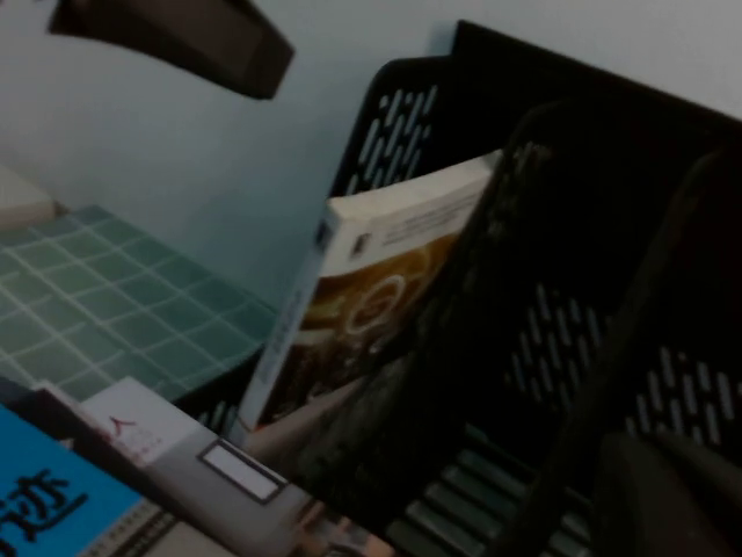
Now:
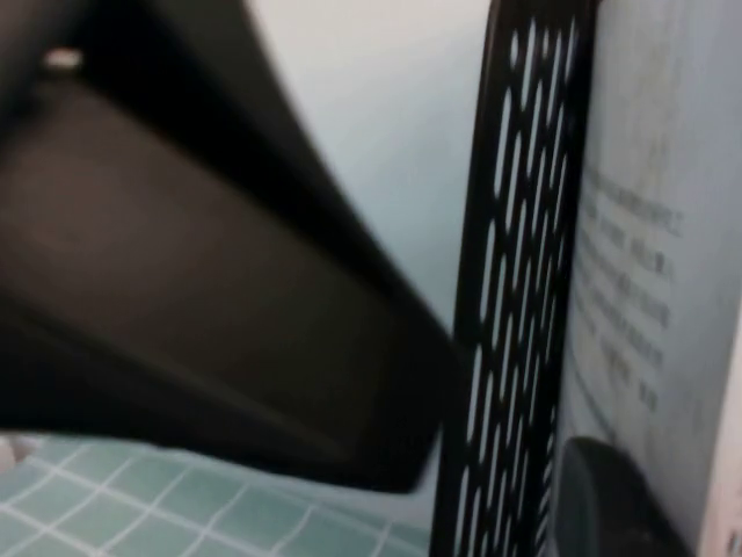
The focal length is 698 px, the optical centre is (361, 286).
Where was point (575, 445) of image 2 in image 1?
on the gripper
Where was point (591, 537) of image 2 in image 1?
on the gripper
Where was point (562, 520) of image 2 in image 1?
on the gripper
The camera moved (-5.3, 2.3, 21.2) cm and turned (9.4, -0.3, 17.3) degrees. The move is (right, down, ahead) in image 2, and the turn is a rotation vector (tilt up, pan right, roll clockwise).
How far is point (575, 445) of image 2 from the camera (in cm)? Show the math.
Match in image 1: it moves with the camera, so can't triangulate
Depth by eye ≈ 10.7 cm
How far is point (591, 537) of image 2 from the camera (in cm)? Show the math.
Match in image 1: it moves with the camera, so can't triangulate
Depth by eye ≈ 8.1 cm
